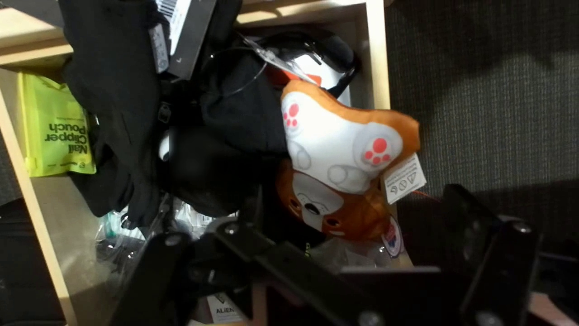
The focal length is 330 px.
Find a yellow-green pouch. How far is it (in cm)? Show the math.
Position in the image: (54, 127)
Endpoints: (50, 78), (61, 174)
Size in pixels = √((61 − 50)² + (174 − 78)²) = 97 px
Real size ≈ 9.2 cm
Distance from the camera = focal length × real size ÷ size in pixels = 330 × 9.2 ÷ 97 = 31.3 cm
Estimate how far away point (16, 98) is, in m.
0.292
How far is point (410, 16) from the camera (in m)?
0.816
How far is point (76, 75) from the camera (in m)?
0.256
